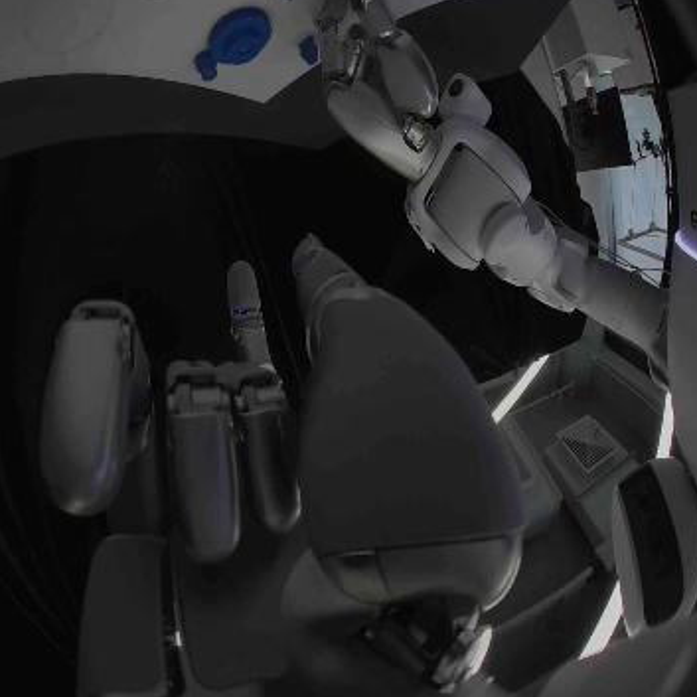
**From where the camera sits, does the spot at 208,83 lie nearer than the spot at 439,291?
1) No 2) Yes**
2

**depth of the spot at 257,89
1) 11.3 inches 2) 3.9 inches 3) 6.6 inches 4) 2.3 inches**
1

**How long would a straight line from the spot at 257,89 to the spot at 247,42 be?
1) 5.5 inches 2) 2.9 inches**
1

